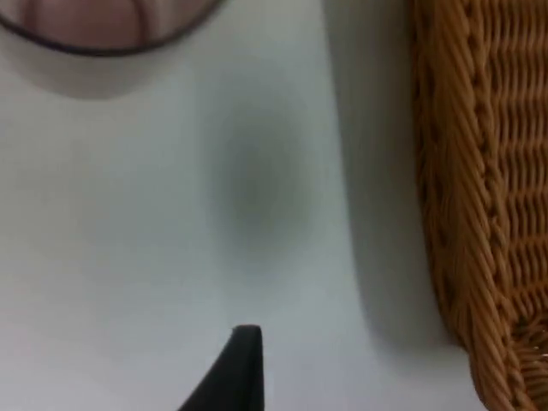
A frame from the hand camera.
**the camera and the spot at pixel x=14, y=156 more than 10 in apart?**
No.

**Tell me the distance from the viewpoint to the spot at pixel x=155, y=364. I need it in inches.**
8.4 in.

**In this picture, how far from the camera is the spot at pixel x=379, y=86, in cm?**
24.1 cm.

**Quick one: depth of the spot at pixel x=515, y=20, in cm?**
25.9 cm.

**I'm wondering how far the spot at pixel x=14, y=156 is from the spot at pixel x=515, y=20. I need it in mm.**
234 mm.

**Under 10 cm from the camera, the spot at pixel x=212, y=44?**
No.

